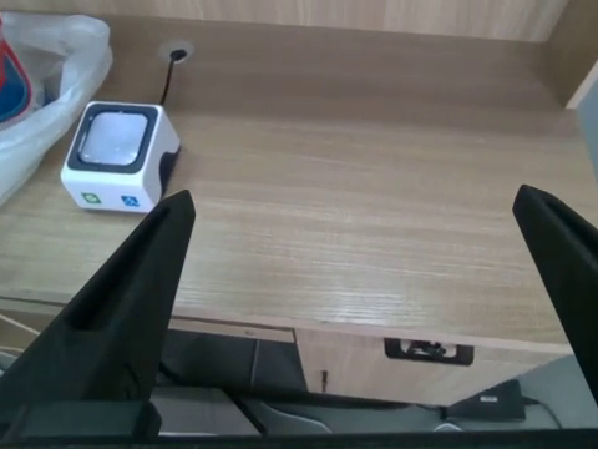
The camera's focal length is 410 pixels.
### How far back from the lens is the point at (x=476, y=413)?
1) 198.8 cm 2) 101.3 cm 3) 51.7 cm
2

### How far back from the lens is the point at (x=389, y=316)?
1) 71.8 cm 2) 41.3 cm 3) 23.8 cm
2

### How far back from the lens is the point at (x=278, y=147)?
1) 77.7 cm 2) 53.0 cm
2

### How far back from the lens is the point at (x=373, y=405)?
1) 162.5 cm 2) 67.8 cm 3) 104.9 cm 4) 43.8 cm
3

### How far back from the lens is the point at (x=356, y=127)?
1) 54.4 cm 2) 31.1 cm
1

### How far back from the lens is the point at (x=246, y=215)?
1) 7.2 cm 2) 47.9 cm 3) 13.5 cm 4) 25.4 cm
2

